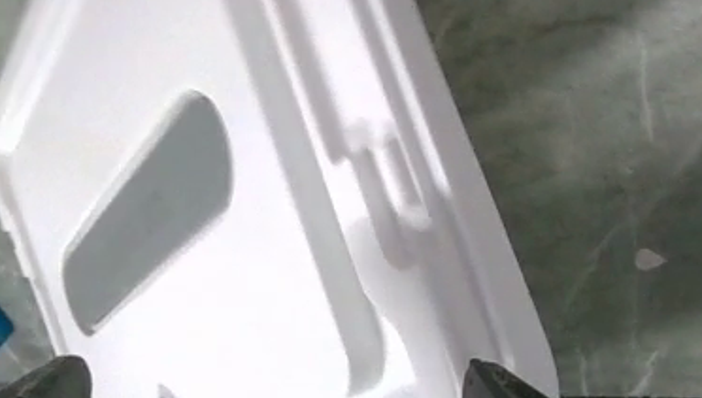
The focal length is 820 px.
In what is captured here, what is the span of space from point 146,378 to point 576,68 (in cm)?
17.7

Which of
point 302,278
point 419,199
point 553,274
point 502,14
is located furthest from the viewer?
point 553,274

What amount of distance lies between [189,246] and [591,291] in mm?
151

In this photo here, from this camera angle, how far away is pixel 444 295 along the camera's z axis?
159 mm

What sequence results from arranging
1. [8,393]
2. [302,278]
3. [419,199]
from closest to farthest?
[8,393]
[419,199]
[302,278]

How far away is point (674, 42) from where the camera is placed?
0.227m

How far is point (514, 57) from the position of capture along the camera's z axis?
25.3 centimetres

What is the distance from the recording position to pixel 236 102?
200 millimetres

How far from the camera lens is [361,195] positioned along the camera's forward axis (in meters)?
0.170

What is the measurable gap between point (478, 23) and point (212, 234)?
101 mm

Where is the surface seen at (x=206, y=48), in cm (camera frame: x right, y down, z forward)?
(-3.7, -3.8, 20.8)

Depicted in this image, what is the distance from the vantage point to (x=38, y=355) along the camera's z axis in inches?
24.13

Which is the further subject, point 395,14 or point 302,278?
point 302,278

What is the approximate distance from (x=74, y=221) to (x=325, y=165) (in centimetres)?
16.9

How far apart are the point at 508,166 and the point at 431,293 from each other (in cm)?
13.1

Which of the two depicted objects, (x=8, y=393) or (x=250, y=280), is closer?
(x=8, y=393)

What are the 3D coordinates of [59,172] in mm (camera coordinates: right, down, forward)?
(-114, -10, 314)

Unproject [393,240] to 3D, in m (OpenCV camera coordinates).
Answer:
(0.008, 0.009, 0.168)

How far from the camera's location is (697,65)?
228 millimetres

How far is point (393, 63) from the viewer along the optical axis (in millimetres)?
166

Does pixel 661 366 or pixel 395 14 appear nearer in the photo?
pixel 395 14

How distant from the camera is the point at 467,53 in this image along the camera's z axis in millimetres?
260

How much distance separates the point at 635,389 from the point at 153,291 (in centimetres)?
19.5
